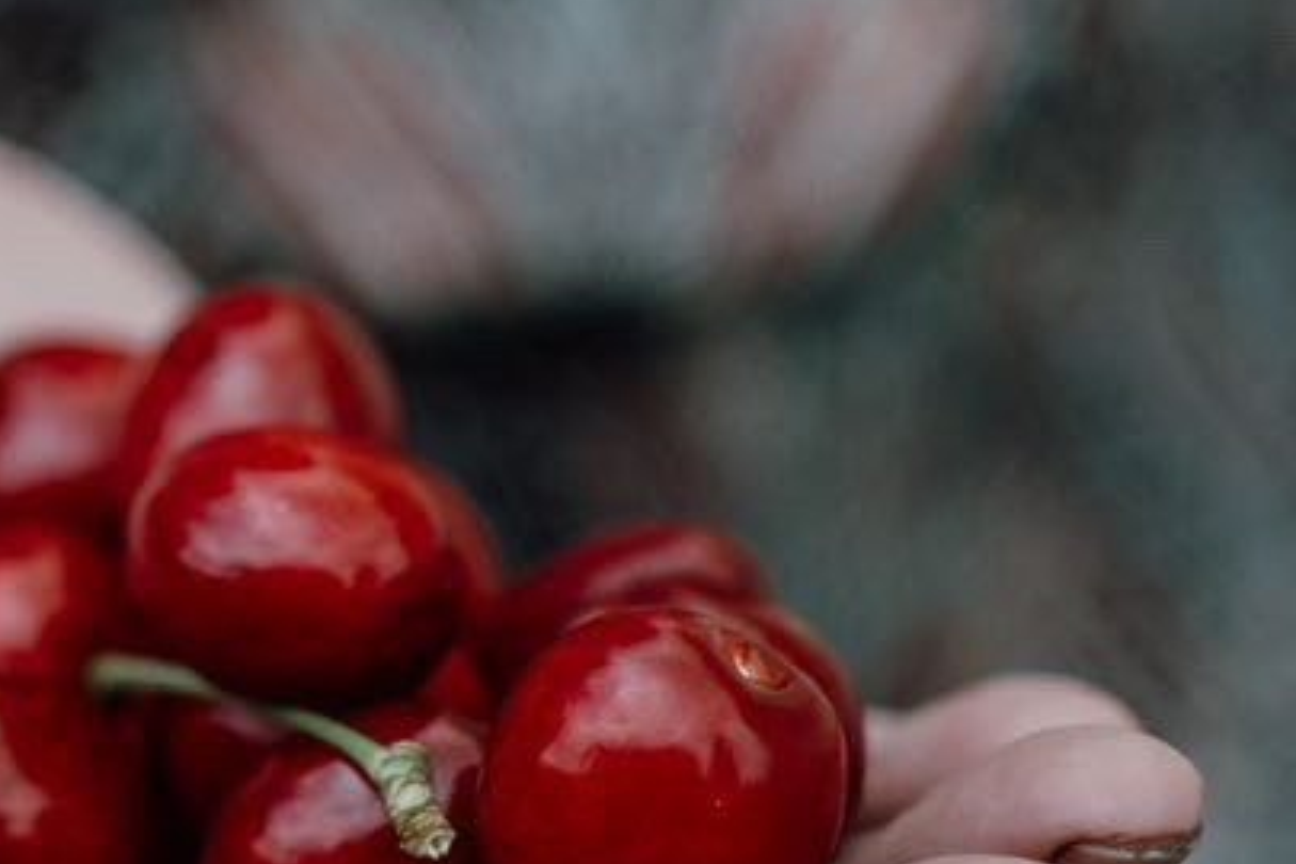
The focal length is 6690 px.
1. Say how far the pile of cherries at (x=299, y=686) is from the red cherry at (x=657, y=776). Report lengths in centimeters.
5.2 cm
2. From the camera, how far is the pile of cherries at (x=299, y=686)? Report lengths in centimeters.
47.4 cm
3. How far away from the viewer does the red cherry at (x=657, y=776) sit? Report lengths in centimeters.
42.7 cm
